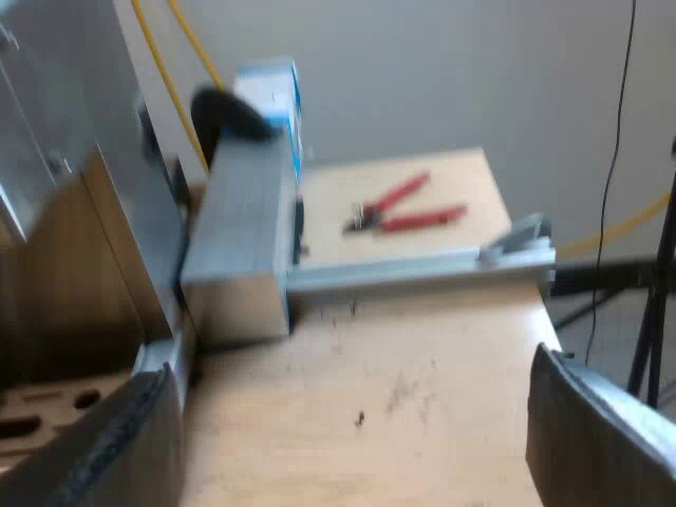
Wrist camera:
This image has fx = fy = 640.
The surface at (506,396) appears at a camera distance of 49 centimeters.
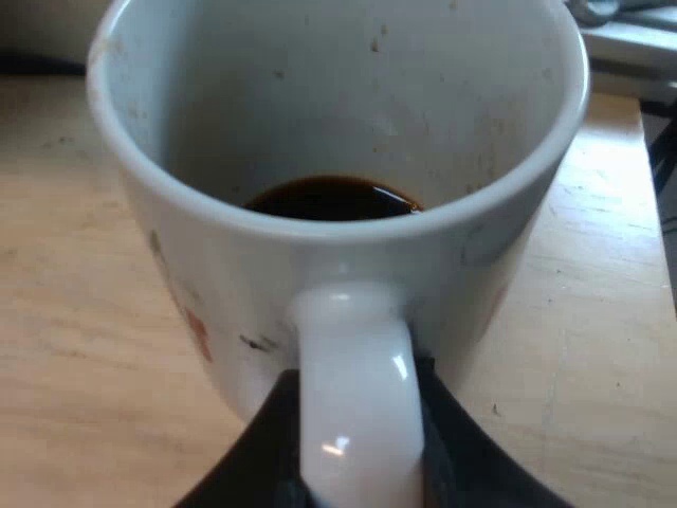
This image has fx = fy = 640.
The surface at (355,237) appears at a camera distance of 9 centimeters.
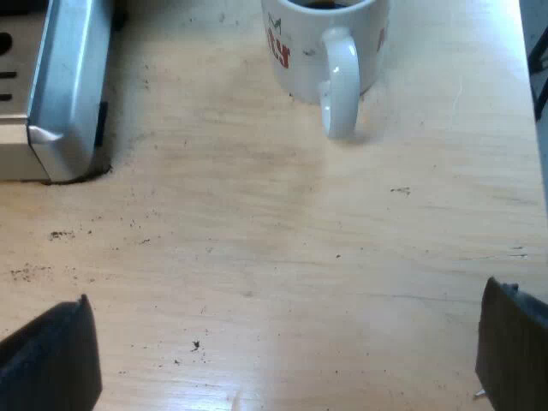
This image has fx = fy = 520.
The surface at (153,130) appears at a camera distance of 38 centimeters.
